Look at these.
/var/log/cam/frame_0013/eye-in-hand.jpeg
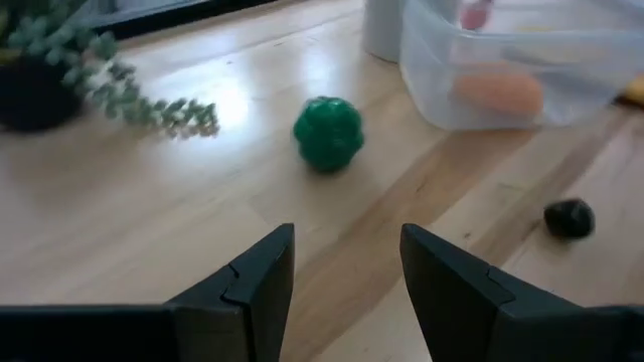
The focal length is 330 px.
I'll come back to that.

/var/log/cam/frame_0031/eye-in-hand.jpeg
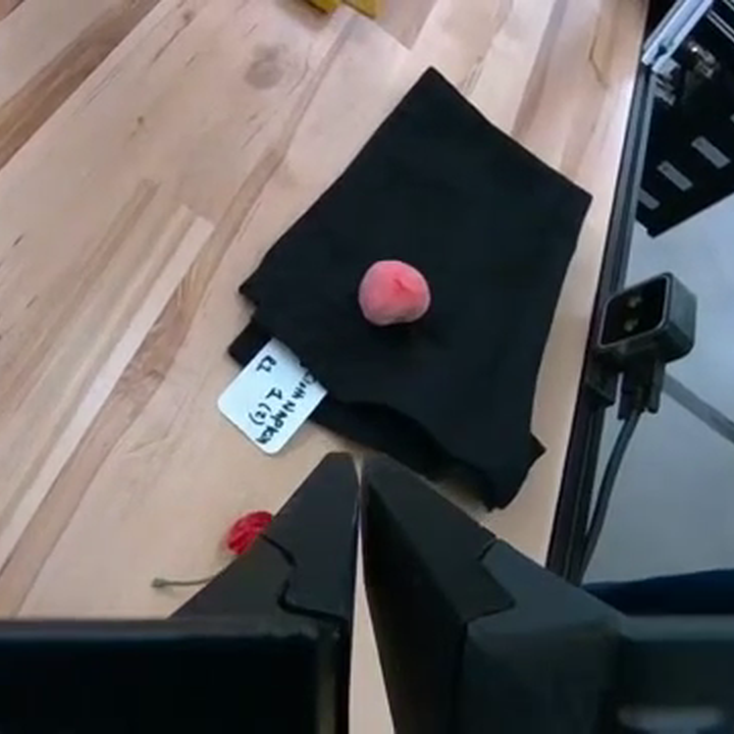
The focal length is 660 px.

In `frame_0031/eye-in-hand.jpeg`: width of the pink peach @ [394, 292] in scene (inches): 1.4
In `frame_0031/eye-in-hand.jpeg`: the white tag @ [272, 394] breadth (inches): 1.6
